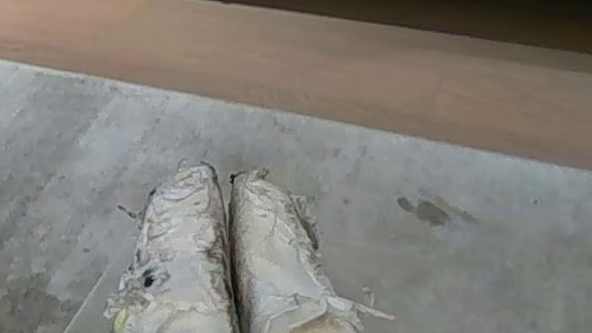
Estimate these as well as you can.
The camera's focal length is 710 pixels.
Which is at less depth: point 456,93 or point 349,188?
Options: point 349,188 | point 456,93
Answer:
point 349,188
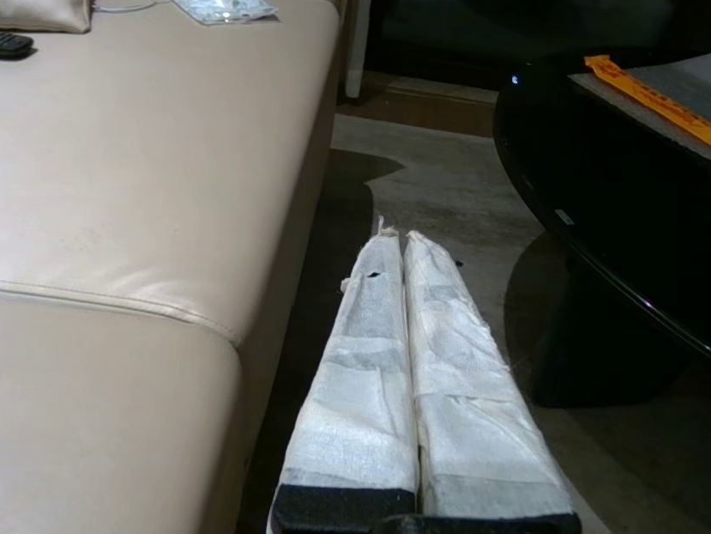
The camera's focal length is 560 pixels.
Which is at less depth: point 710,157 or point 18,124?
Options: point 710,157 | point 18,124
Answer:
point 18,124
